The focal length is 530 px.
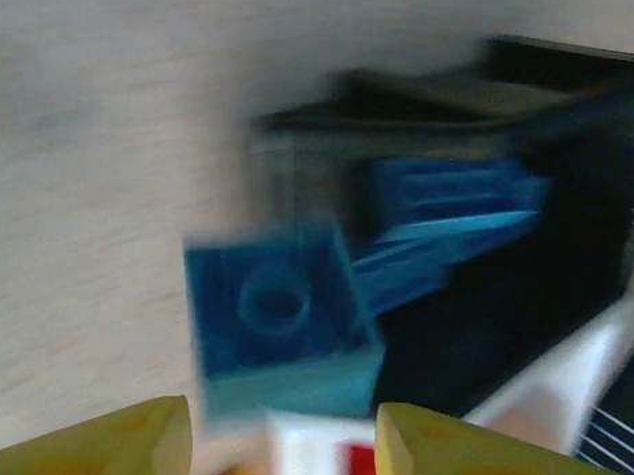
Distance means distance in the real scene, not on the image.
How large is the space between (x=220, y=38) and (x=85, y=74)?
0.04 metres

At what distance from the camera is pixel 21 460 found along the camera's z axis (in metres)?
0.07

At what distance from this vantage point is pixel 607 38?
1.031ft

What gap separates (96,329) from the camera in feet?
0.60

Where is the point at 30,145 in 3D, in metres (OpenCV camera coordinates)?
(-0.082, -0.026, 0.145)

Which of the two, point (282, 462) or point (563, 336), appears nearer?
point (282, 462)

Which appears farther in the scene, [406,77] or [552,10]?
[552,10]

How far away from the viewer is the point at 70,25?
139 millimetres

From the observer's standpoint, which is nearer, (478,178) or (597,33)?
(478,178)

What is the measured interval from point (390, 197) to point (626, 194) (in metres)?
0.12

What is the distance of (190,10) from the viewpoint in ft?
0.52

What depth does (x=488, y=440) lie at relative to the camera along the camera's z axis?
7.6 cm

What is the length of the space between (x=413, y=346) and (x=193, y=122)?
5.19 inches

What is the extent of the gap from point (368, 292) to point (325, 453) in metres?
0.07

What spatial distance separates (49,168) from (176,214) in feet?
0.15

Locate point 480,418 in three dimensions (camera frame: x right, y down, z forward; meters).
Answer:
(0.066, 0.073, 0.220)

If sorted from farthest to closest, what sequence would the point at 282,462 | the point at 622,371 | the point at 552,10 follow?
the point at 622,371, the point at 552,10, the point at 282,462

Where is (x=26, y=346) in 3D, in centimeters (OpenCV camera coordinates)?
(-9.6, 3.6, 16.9)

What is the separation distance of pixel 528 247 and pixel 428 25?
0.13m

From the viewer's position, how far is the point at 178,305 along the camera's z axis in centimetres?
20.2

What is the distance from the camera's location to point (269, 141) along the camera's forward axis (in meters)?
0.15

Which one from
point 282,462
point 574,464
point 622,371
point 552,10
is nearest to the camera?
point 574,464

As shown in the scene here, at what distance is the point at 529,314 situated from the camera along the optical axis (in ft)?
0.83
